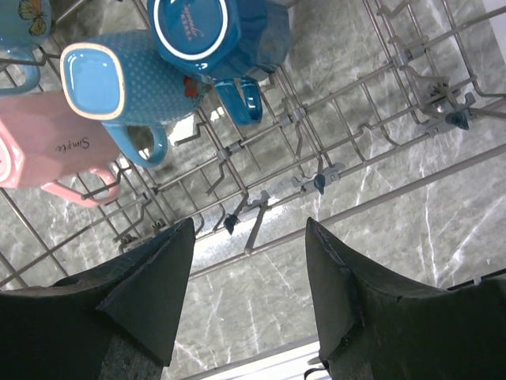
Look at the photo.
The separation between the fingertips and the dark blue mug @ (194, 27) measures 12.2 centimeters.
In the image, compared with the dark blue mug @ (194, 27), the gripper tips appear lower.
